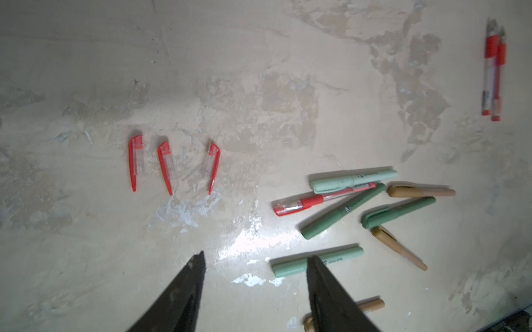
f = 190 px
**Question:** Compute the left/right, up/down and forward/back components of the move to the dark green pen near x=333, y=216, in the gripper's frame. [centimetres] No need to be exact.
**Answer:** right 10cm, then down 8cm, then forward 12cm

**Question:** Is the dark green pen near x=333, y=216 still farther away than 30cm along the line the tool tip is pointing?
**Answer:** no

